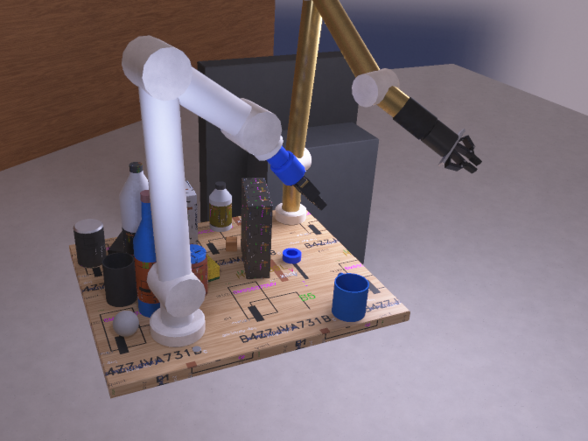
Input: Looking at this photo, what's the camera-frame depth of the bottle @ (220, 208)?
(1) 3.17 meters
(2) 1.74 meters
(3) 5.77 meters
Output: (2)
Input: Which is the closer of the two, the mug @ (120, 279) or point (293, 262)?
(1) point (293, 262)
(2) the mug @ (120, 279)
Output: (2)
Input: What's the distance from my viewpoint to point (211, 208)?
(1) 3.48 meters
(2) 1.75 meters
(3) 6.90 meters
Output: (2)
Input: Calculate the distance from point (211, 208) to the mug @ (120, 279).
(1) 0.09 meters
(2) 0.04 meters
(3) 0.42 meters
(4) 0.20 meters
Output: (3)
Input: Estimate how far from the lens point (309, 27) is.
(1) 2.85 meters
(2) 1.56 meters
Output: (2)
